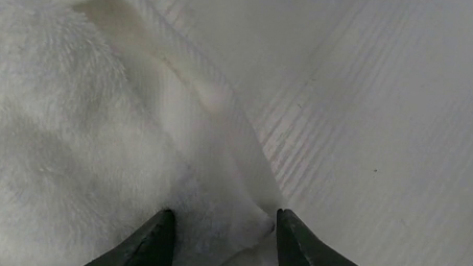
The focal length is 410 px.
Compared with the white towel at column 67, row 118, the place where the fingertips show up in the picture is lower.
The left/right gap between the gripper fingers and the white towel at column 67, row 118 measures 6 centimetres to the left.
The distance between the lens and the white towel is 14 centimetres.
